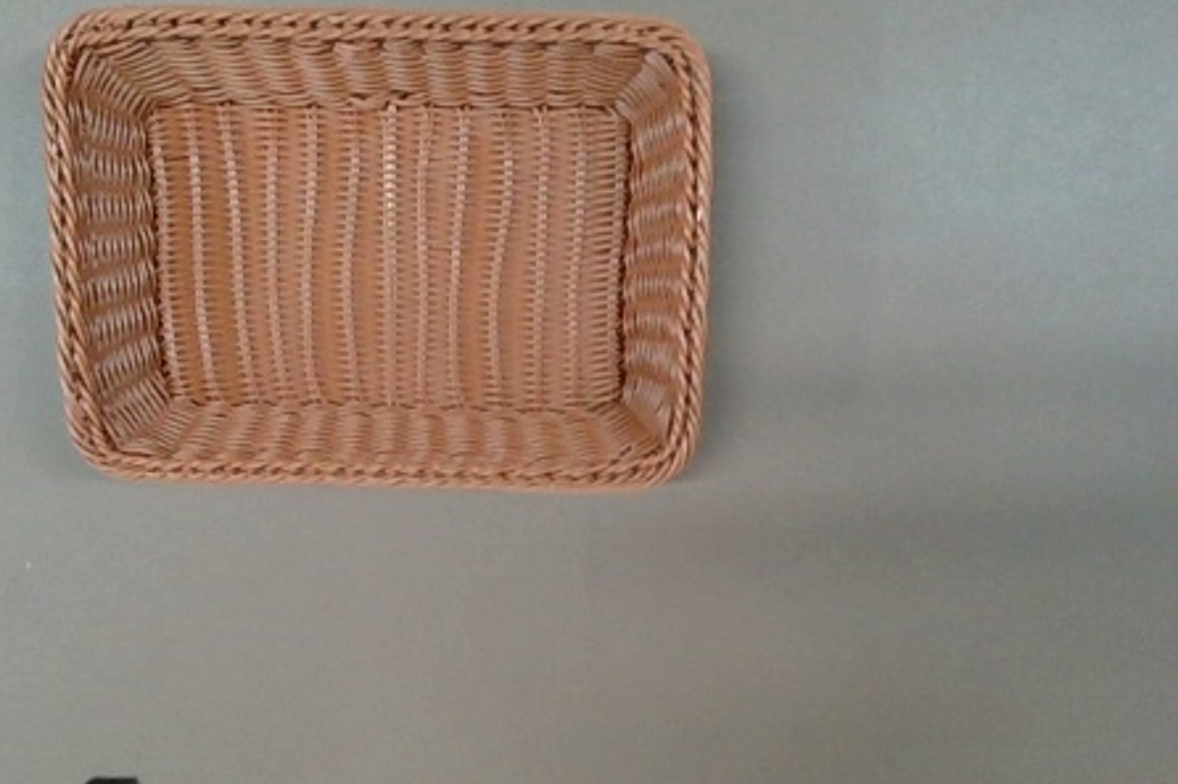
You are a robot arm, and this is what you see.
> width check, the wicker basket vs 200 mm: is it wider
yes
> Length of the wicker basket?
~347 mm
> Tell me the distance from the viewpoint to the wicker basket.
~597 mm
